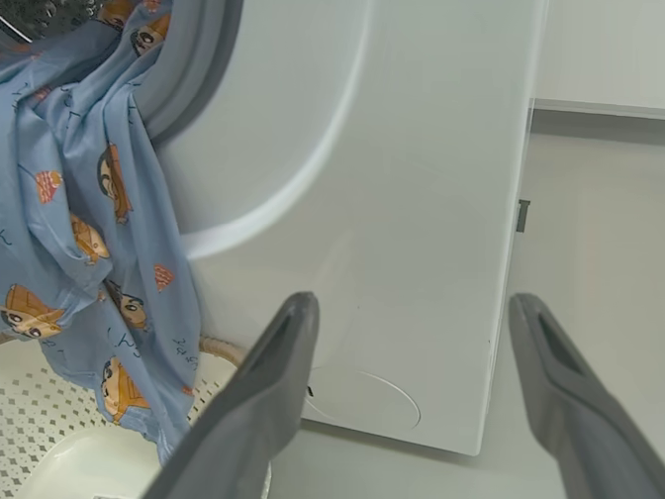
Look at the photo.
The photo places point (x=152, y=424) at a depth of 17.1in.
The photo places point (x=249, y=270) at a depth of 13.9in.
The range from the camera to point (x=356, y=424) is 17.9in.
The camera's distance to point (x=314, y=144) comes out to 11.2in.
